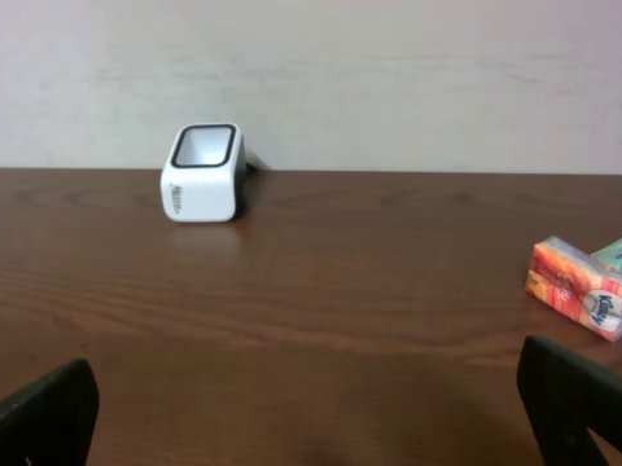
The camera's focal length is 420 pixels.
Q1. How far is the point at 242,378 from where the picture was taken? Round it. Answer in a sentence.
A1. I'd say 30 cm.

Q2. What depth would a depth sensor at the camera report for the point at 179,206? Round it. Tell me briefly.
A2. Approximately 48 cm.

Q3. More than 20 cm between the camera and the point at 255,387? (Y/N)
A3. Y

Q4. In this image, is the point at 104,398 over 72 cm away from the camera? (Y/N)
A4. N

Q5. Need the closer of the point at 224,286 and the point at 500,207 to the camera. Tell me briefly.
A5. Should be the point at 224,286.

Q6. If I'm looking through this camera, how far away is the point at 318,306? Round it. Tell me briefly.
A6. About 37 cm.

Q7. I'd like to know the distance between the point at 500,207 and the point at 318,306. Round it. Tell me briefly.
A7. Roughly 28 cm.

